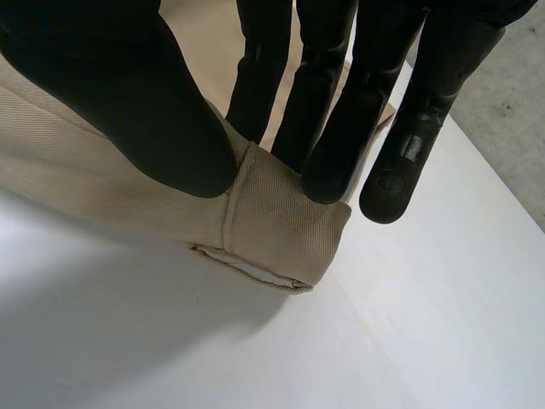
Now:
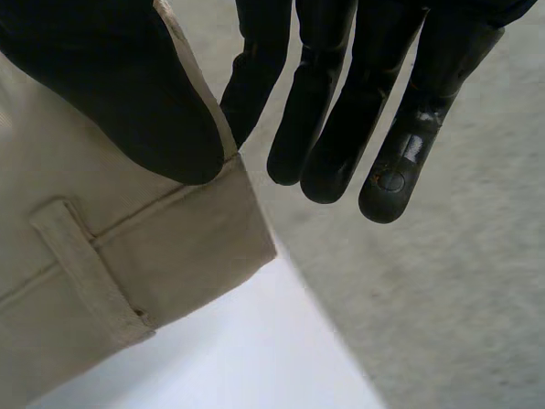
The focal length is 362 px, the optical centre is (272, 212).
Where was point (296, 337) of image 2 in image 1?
[503, 241]
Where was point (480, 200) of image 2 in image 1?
out of view
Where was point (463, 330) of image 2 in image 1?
out of view
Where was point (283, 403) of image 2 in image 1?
[508, 302]
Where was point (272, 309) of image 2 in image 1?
[475, 211]
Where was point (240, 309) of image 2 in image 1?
[447, 207]
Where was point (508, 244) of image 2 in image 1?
out of view
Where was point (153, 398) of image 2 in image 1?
[401, 276]
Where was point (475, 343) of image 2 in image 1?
out of view
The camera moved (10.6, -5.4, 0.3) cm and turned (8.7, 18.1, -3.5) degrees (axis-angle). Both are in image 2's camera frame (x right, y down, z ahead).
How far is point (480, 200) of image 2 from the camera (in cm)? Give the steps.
Same point in image 1: out of view, so can't triangulate
Depth ≈ 60.5 cm
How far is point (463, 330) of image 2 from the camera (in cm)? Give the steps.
Same point in image 1: out of view, so can't triangulate
Depth ≈ 63.6 cm
